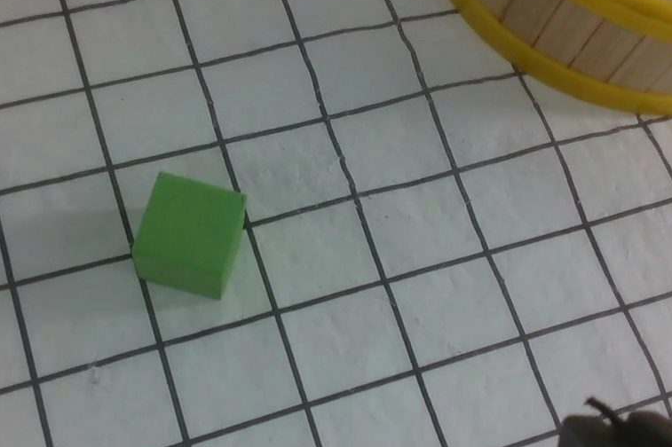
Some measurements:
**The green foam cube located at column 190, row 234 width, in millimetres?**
37

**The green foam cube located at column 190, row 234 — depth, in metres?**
0.297

